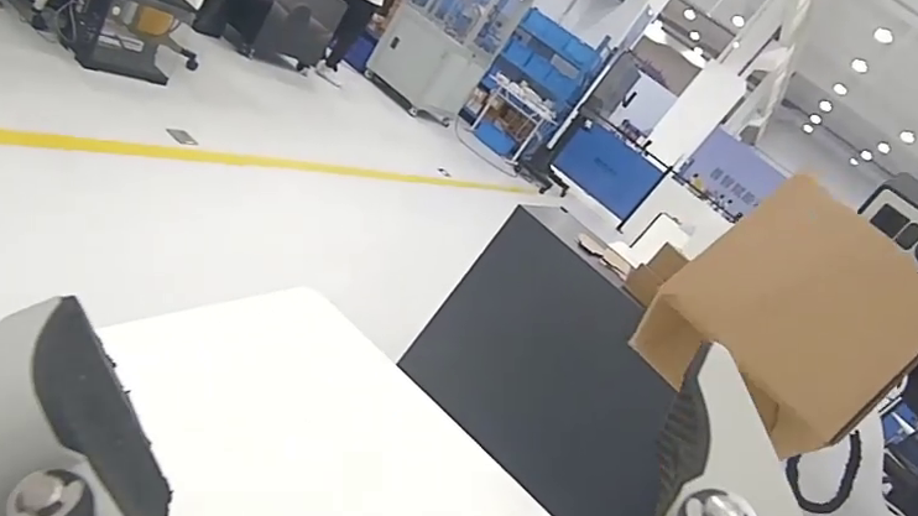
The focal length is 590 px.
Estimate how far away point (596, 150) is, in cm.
604.9
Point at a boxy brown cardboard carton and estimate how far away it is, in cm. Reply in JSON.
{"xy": [814, 301], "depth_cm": 21.8}
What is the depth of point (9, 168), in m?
1.85
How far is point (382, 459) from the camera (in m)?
0.77
